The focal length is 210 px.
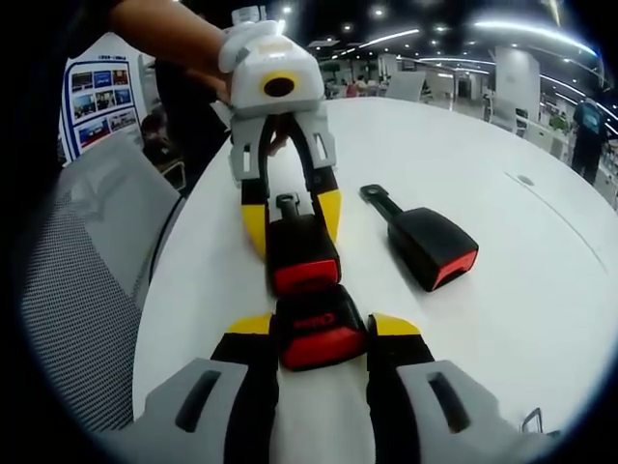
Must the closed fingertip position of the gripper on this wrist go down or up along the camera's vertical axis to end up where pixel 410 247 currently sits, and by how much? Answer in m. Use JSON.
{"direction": "up", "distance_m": 0.047}

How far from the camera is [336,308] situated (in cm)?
10.9

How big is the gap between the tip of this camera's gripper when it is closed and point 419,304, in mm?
72

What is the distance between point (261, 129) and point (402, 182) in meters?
0.20

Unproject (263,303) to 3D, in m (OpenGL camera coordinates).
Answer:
(-0.041, -0.059, -0.150)

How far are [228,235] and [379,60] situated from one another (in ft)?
20.34

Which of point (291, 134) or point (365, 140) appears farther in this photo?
point (365, 140)

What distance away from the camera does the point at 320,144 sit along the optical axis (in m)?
0.17

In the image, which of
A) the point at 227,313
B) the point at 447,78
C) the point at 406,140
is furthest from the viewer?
the point at 447,78

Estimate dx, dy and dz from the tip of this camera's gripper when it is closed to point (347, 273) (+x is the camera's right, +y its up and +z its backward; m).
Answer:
(0.022, 0.026, -0.036)

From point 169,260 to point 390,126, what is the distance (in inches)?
24.49

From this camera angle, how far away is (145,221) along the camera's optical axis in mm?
226

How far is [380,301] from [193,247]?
0.21m

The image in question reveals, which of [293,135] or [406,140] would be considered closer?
[293,135]

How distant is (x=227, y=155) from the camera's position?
0.53 meters

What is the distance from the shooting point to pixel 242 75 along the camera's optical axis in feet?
0.35

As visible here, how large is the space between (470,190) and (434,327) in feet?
0.71

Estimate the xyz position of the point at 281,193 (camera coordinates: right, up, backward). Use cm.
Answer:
(-4.7, 4.9, -28.0)

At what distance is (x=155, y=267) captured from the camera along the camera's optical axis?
200 millimetres

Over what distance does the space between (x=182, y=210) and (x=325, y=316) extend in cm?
32.7

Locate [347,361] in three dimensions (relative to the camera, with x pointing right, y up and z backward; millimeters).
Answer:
(20, -82, -107)

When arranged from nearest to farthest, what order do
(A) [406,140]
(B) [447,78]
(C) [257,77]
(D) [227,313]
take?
1. (C) [257,77]
2. (D) [227,313]
3. (A) [406,140]
4. (B) [447,78]

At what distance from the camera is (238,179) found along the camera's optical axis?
0.17 m

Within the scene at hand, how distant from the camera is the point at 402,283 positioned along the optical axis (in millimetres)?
144

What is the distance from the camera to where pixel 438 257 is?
0.12 meters

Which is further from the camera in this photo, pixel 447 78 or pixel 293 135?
pixel 447 78

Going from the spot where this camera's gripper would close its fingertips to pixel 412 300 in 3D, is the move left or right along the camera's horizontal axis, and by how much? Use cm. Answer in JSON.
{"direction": "right", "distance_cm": 6.7}
